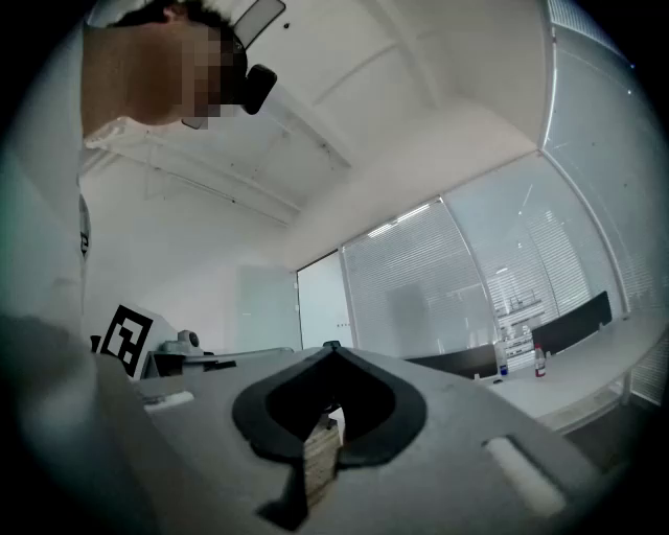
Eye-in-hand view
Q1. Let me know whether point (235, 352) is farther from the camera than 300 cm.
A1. no

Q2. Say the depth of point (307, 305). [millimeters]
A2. Around 1899 mm.

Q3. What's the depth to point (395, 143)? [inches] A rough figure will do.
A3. About 59 in from the camera.

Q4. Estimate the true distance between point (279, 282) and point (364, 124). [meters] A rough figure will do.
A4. Estimated: 2.28 m.

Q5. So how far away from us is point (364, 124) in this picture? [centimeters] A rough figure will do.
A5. Maybe 155 cm.

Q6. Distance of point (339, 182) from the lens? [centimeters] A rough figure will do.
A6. It's about 197 cm away.

